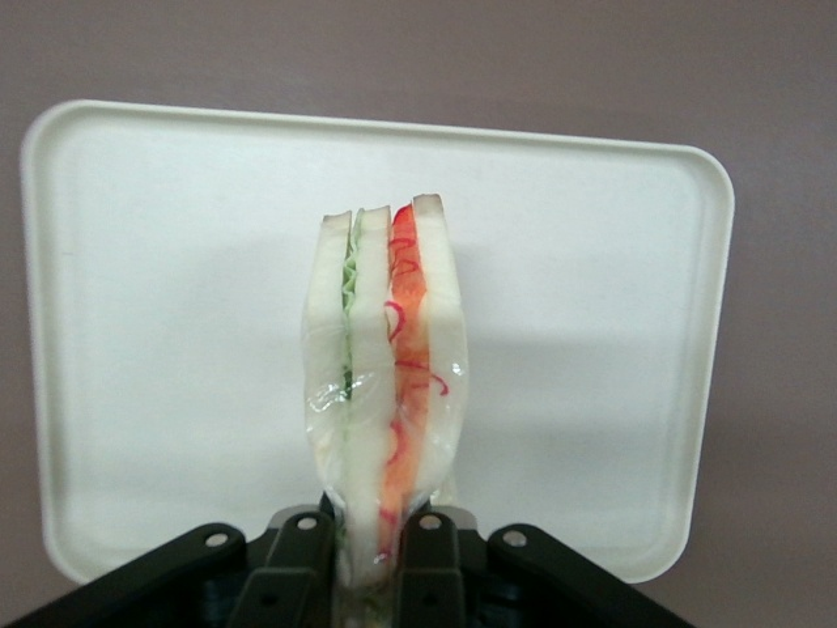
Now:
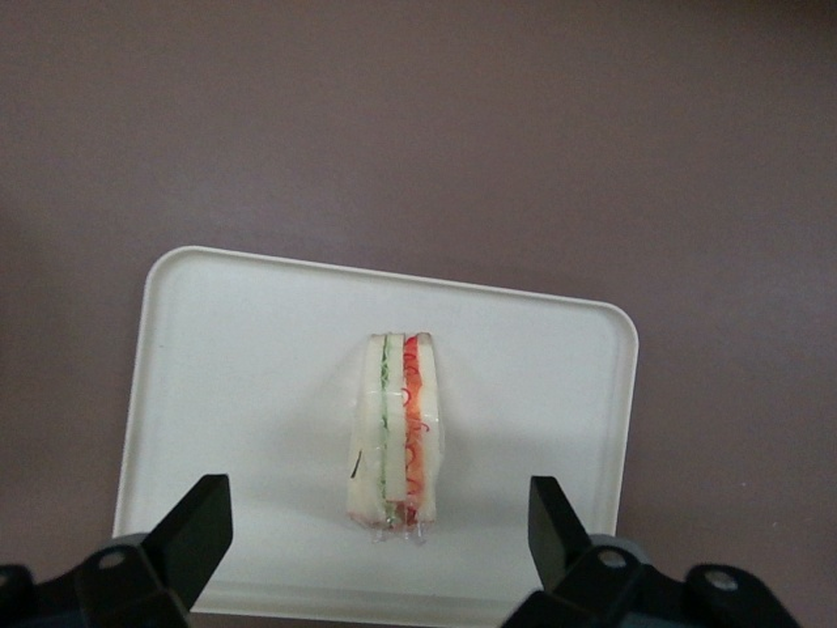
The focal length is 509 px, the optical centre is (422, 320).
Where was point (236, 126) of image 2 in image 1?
out of view
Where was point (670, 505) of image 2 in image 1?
[770, 420]
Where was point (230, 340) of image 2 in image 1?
[162, 237]
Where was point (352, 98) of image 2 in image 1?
out of view
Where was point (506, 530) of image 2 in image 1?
[555, 463]
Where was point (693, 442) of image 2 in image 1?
[806, 337]
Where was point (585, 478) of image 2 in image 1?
[658, 391]
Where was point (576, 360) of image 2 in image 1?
[645, 233]
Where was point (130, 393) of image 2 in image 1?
[37, 318]
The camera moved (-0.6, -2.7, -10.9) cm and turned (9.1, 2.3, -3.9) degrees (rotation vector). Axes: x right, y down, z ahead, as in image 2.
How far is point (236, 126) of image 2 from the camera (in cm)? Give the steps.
Same point in image 1: out of view, so can't triangulate
Estimated depth ≈ 38.4 cm
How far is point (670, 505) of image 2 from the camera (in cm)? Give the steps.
Same point in image 1: (770, 420)
Lens distortion: small
Without the rotation = (770, 420) rotated by (-9.1, -2.3, 3.9) degrees = (746, 527)
Shift in x = 746 − 670 = 76 px
Pixels from centre = 746 − 422 = 324 px
Depth = (focal length × move right − pixels from centre × move ahead) ÷ shift = (509 × (-0.6) − 324 × (-10.9)) ÷ 76 = (-305.4 − (-3531.6)) ÷ 76 = 3226.2 ÷ 76 = 42.4 cm
